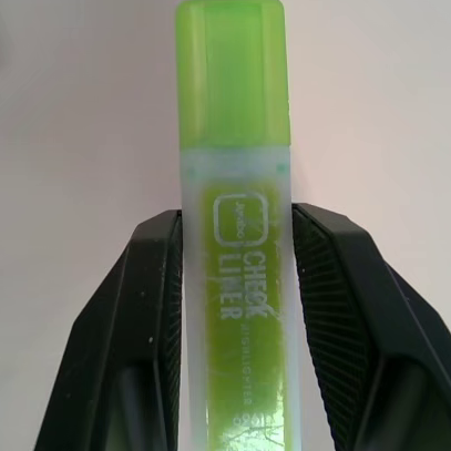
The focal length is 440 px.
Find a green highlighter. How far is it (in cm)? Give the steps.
Position in the image: (231, 42)
Endpoints: (184, 228), (290, 223)
Span in the image = sqrt((290 - 184)**2 + (228 - 223)**2) = 106 px
Actual span ~ 2.2 cm
Distance from the camera = focal length * actual span / span in the image = 440 * 2.2 / 106 = 9.1 cm
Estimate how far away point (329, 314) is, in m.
0.07
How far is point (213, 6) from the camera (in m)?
0.09
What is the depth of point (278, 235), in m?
0.09
